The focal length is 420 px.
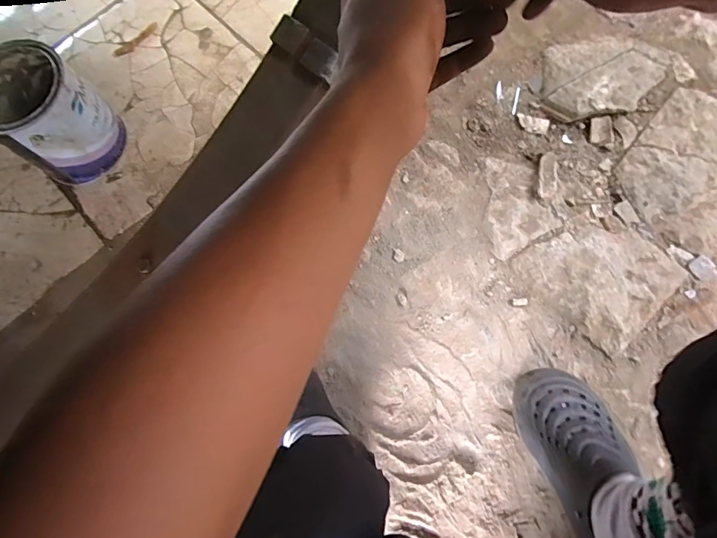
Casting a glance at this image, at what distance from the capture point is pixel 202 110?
677 millimetres

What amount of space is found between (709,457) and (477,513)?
0.314 metres

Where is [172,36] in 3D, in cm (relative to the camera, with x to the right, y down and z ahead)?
(-31.3, -39.1, 70.1)

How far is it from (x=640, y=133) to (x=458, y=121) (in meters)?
0.276

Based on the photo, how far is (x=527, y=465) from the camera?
570 mm

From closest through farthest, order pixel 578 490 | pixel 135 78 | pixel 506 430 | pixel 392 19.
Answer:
pixel 392 19
pixel 578 490
pixel 506 430
pixel 135 78

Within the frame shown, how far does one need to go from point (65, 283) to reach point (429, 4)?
2.042 ft

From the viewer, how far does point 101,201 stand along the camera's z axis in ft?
2.071

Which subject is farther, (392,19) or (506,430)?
(506,430)

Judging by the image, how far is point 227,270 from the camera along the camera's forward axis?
0.563 ft

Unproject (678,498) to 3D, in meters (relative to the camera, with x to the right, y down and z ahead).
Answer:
(0.277, 0.199, 0.377)

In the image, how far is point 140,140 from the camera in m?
0.657

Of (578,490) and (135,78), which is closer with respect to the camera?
(578,490)

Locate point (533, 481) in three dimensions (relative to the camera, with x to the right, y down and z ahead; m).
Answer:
(0.230, 0.279, 0.565)

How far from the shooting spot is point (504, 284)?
2.039ft

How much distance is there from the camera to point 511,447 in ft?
1.895

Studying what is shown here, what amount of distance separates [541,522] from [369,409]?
0.256m

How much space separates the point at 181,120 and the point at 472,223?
0.485 metres

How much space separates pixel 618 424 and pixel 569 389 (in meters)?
0.092

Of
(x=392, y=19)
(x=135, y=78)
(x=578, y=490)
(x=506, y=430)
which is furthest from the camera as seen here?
(x=135, y=78)

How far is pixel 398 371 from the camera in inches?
23.44

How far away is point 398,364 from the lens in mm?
597

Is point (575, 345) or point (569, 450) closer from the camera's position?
point (569, 450)
